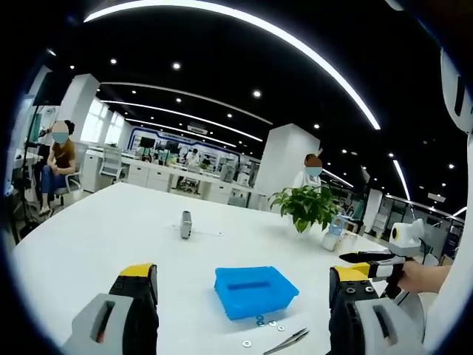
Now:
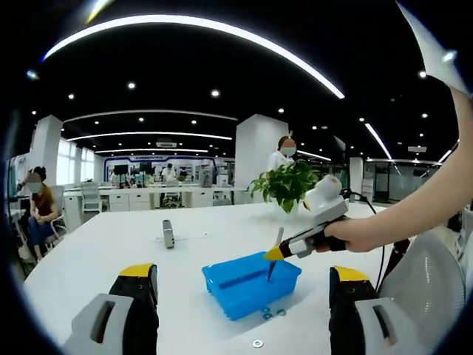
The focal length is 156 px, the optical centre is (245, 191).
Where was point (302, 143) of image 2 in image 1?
[329, 163]
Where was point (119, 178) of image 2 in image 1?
[143, 150]
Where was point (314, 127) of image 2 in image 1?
[344, 151]
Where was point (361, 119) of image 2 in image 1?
[391, 154]
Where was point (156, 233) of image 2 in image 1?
[172, 220]
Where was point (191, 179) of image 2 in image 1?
[213, 169]
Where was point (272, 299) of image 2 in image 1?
[268, 309]
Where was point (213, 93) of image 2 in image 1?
[254, 93]
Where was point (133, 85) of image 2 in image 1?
[178, 66]
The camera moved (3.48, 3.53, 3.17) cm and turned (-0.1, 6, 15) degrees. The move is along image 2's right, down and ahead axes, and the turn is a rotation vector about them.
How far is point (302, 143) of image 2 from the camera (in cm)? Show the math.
Same point in image 1: (329, 163)
Lens distortion: too large to triangulate
Depth by eye ≈ 491.1 cm
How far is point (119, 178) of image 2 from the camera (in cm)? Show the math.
Same point in image 1: (143, 150)
Lens distortion: too large to triangulate
Depth by eye ≈ 399.4 cm
